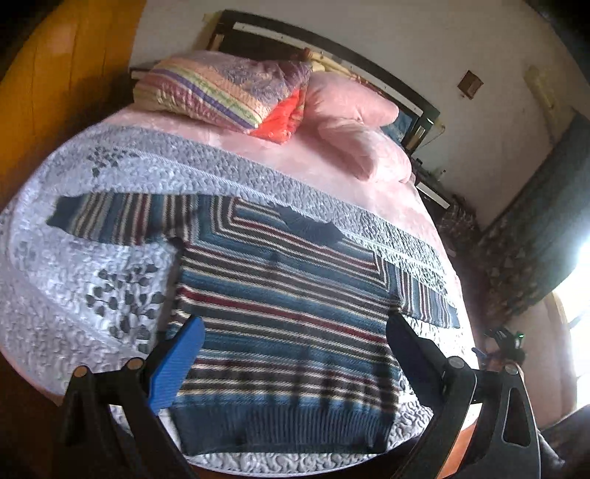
Prompt: Given the surface at (x=185, y=254) and the surface at (x=202, y=429), return the one closer to the camera.
Response: the surface at (x=202, y=429)

Prompt: I'd like the distance from the camera to the surface at (x=277, y=269). Give it in inches. Round it.
Response: approximately 19 in

Prompt: Does the camera see the surface at (x=337, y=170) from a shorter distance than the surface at (x=312, y=179)? Write 1 for yes and 0 for no.
Response: 0

